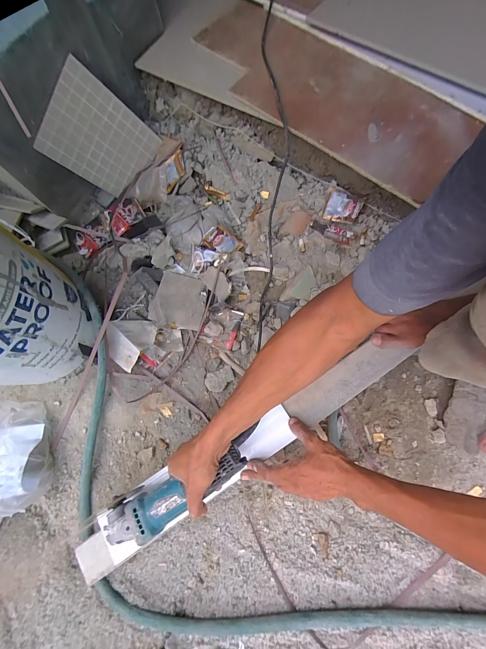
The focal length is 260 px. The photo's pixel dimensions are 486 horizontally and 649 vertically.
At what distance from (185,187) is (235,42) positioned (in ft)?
1.241

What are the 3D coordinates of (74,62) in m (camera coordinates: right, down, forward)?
(-0.348, -0.542, 0.539)

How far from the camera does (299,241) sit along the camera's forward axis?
0.643 meters

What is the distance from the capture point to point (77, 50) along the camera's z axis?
0.548 m

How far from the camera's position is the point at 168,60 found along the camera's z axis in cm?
69.2

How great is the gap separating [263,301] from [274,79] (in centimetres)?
48.4

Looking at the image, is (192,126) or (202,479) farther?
(192,126)

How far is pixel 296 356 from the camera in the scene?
323mm

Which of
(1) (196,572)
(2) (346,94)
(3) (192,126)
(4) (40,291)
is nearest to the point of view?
(4) (40,291)

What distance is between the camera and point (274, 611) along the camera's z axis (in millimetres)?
457

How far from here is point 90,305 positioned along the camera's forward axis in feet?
1.915

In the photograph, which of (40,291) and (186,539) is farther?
(186,539)

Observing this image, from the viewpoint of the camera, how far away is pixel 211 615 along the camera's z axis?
18.01 inches

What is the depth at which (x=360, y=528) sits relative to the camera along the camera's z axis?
1.693ft

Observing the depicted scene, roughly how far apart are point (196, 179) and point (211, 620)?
0.954m

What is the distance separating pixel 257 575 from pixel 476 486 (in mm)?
479

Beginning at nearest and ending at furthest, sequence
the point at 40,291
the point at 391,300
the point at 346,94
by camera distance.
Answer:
the point at 391,300
the point at 40,291
the point at 346,94

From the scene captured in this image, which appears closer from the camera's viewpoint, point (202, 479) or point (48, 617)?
point (202, 479)

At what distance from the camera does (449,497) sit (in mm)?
312

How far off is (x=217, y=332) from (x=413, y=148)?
56.6cm

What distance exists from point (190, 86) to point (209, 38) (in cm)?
11.8

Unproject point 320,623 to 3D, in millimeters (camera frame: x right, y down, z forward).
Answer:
(132, 506, 442)

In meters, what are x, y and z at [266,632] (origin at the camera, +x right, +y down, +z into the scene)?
(0.039, 0.515, 0.437)
